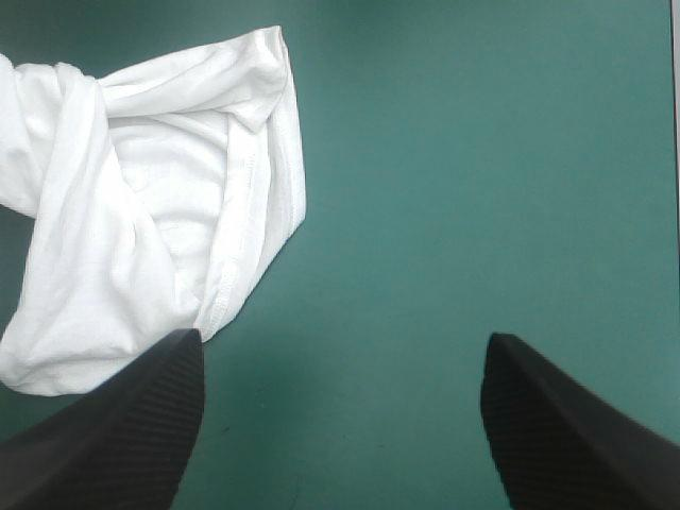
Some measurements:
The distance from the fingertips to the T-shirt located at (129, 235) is 267 millimeters.
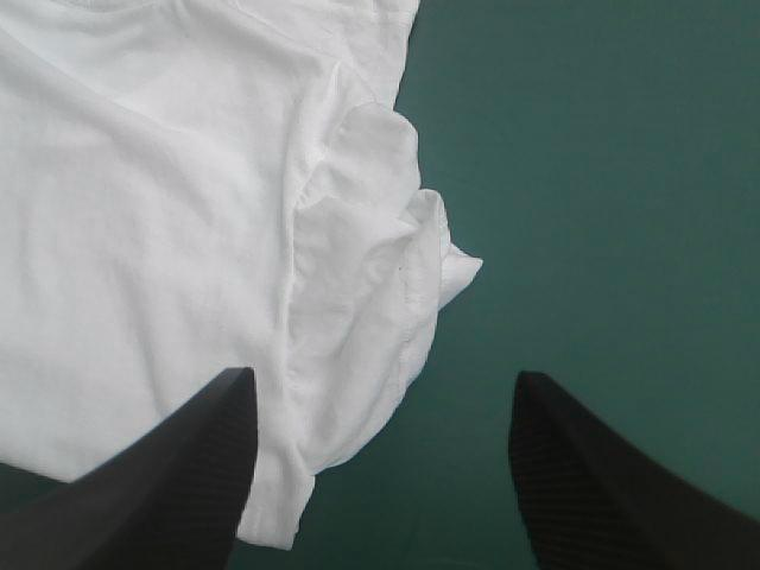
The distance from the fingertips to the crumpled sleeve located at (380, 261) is 196 millimeters.
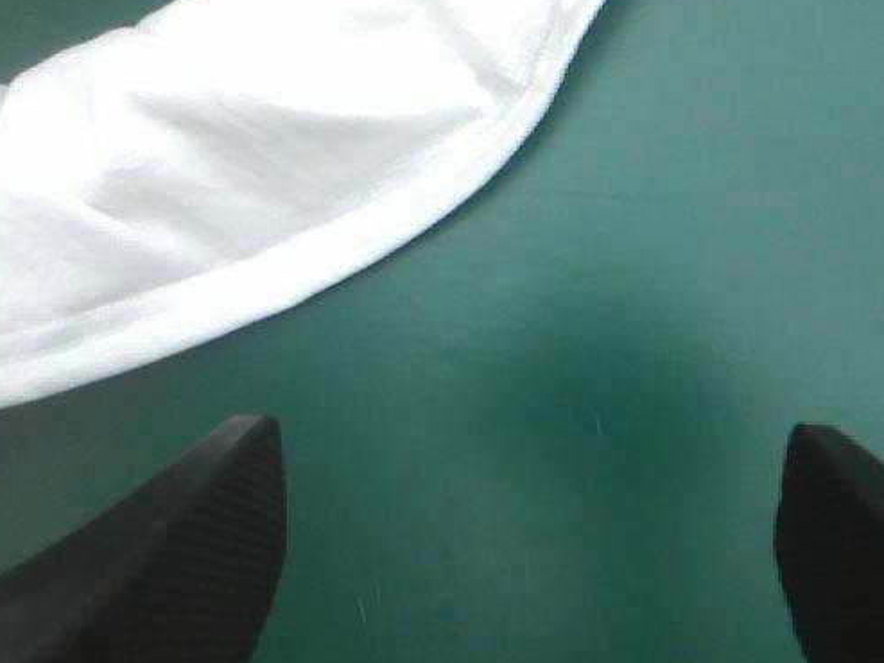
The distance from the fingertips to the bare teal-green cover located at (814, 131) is 164 millimeters.
